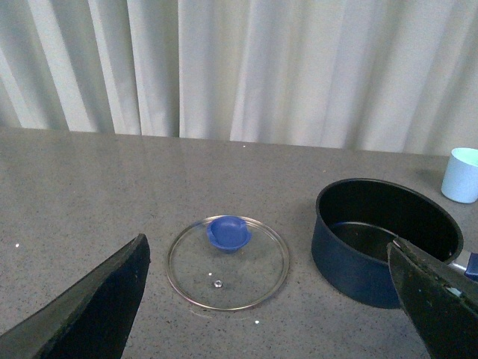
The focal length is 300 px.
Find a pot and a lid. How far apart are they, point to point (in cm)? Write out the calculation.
Pot: pixel (364, 213), depth ≈ 46.8 cm
Lid: pixel (216, 278), depth ≈ 38.8 cm
Gap across the image ≈ 23.8 cm
Depth gap = 46.8 - 38.8 = 8.0 cm
Straight-line distance = sqrt(gap across the image^2 + depth gap^2) = sqrt(23.8^2 + 8.0^2) = 25.1 cm
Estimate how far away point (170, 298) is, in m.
0.361
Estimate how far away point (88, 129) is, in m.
0.781
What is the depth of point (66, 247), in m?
0.434
